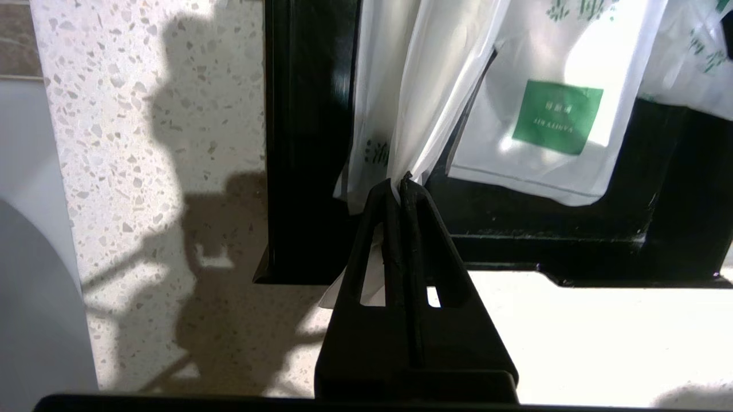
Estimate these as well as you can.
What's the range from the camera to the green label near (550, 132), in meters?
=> 0.158 m
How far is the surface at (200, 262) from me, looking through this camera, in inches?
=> 7.7 in
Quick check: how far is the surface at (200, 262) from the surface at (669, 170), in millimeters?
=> 250 mm
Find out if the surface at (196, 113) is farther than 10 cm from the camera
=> Yes
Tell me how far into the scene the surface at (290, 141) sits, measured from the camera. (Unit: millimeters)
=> 174 mm
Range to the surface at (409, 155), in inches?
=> 5.5 in
